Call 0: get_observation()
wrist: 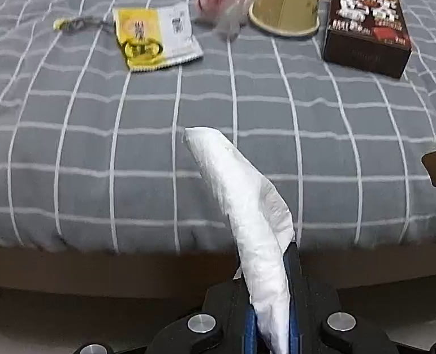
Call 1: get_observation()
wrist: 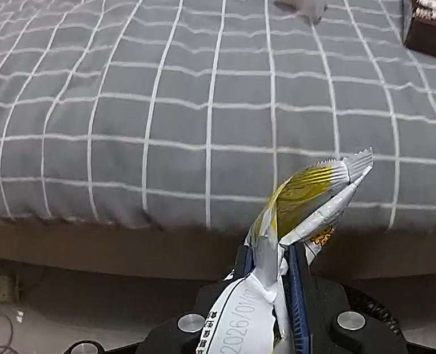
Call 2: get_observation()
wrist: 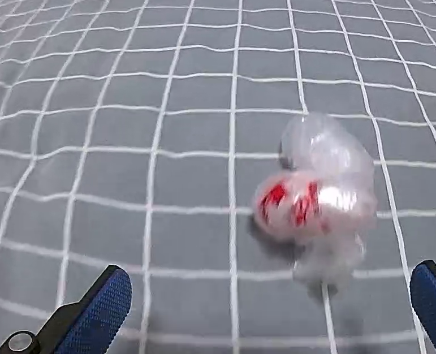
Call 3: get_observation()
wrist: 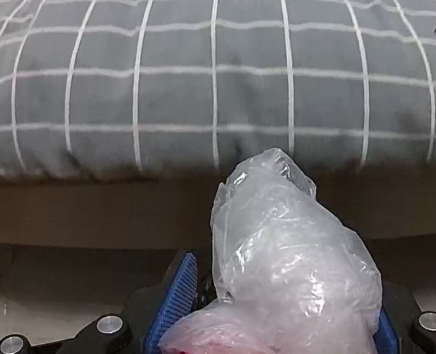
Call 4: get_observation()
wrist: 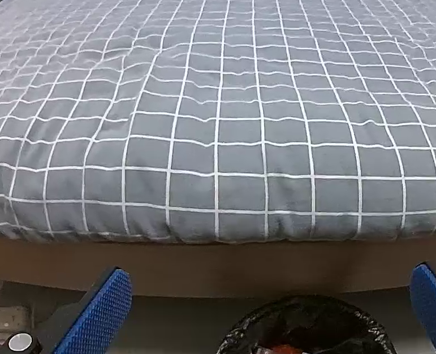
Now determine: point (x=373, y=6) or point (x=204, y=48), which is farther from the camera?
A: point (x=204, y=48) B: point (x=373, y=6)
B
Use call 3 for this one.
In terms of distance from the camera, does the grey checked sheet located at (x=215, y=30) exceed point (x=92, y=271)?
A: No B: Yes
A
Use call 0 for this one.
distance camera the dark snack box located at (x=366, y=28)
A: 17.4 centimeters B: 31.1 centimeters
B
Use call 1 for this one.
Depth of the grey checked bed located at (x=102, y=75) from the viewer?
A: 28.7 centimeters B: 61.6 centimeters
A
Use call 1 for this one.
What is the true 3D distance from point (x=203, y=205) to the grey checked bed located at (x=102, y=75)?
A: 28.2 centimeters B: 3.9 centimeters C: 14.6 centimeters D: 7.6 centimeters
C
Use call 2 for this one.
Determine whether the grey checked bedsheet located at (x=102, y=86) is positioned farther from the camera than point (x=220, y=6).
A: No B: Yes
A
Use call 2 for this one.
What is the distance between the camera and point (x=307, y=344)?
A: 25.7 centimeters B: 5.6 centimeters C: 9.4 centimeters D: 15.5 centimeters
D
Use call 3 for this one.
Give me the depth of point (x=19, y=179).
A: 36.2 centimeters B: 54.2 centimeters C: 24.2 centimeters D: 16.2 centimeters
C
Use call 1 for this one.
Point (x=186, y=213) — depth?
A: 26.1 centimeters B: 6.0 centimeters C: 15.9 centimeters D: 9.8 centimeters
A
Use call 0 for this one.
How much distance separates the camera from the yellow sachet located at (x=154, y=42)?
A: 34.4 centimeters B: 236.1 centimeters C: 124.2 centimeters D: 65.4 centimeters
A
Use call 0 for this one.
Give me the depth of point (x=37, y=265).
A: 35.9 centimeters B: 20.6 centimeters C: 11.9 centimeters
A
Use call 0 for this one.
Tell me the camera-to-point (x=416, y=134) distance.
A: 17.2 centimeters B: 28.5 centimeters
B
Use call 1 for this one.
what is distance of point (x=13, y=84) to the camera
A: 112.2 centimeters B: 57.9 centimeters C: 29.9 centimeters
C
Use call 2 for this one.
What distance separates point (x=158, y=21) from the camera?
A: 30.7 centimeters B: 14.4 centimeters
A
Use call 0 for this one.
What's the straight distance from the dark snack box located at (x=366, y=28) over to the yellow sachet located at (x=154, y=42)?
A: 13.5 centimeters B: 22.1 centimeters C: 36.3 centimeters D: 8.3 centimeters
B
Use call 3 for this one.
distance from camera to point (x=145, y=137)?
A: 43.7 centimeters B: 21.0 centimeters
B
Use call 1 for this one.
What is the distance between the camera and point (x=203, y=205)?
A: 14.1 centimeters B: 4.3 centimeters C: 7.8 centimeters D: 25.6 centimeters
D
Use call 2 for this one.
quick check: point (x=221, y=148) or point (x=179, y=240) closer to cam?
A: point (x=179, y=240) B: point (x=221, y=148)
A
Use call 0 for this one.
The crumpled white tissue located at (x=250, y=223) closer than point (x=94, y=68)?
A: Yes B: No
A
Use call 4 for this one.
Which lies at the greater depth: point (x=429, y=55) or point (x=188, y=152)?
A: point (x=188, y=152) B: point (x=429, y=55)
B
